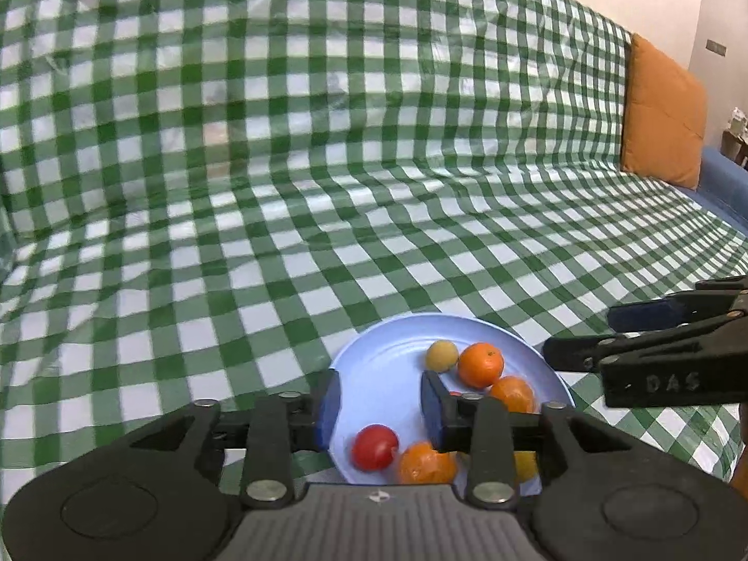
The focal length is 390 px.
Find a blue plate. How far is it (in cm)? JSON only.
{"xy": [377, 354], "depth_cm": 31.6}
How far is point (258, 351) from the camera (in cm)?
31.6
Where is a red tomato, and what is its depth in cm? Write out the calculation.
Location: (375, 447)
Endpoints: (350, 448), (399, 448)
Apparent size = 399 - 350 = 49 px
Real size ≈ 3.2 cm
Depth = focal length * real size / apparent size = 390 * 3.2 / 49 = 25.5 cm
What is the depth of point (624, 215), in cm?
66.8
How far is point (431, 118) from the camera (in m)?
0.614
